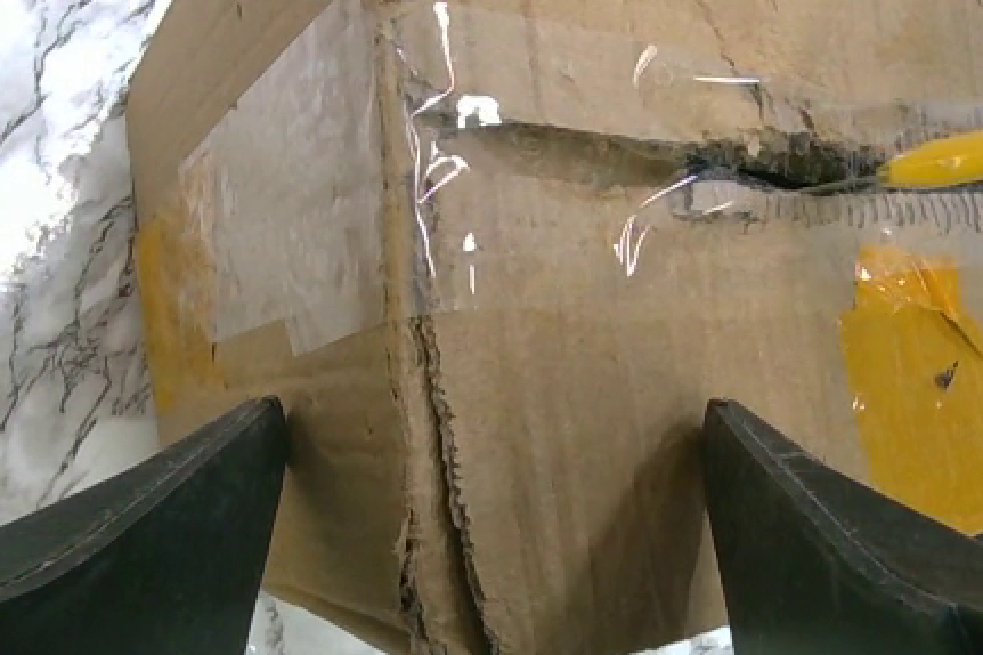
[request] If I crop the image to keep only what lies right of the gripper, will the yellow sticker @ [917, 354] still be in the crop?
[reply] yes
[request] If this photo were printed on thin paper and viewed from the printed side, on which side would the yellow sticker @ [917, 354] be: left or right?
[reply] right
